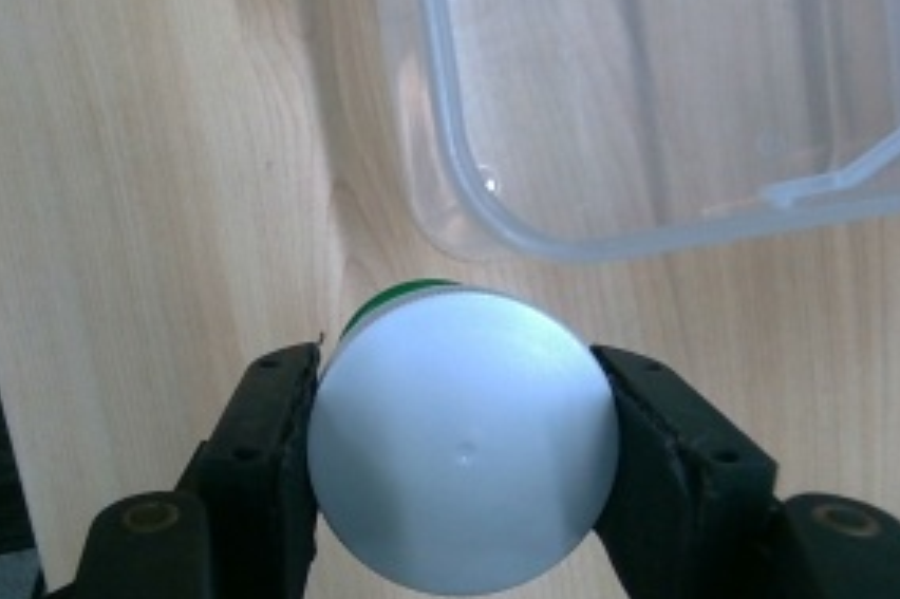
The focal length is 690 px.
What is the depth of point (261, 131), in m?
0.25
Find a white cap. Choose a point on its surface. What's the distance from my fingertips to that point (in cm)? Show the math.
Where the fingertips would meet: at (446, 394), depth ≈ 11.2 cm
White cap: at (464, 413), depth ≈ 8.3 cm
Forward = object depth − fingertip depth = 8.3 − 11.2 = -2.9 cm
Right of the fingertips ≈ 0.0 cm
Down from the fingertips ≈ 0.1 cm
Straight-line distance = √(forward² + right² + down²) = √((-2.9)² + 0.0² + 0.1²) = 2.9 cm
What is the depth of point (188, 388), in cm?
25.5
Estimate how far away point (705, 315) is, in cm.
27.8
